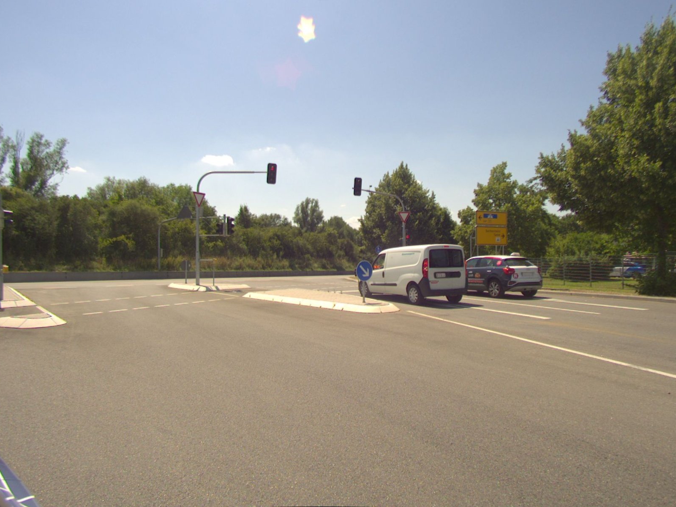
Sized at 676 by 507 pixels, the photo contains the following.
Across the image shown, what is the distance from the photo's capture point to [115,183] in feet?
194

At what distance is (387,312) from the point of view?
36.0 feet

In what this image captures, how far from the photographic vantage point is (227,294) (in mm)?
16690

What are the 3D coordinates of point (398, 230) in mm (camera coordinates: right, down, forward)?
(5701, -2078, 39877)

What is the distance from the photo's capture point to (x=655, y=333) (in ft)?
24.9

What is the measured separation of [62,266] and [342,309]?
34602mm

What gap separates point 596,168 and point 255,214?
5469 cm

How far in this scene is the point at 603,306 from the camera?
1162 cm

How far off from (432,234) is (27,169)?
42935 mm

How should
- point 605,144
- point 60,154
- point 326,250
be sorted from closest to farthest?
1. point 605,144
2. point 60,154
3. point 326,250

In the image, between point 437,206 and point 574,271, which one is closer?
point 574,271

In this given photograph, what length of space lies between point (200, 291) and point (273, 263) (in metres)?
43.2

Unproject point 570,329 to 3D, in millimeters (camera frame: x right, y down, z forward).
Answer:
(4503, 1430, 8326)

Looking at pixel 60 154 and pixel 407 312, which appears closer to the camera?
pixel 407 312

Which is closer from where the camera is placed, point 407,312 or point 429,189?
point 407,312

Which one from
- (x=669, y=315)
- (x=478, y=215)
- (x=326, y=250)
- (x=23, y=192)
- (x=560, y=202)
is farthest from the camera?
(x=326, y=250)

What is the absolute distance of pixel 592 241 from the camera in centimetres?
3435

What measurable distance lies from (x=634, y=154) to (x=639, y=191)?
1.23 metres

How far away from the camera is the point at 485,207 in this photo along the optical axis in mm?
26747

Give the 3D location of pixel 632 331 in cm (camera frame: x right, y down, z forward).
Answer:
(544, 140, 797)

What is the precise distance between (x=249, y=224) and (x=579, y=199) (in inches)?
2089

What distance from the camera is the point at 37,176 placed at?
137 ft

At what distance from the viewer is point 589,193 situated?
17.1 metres
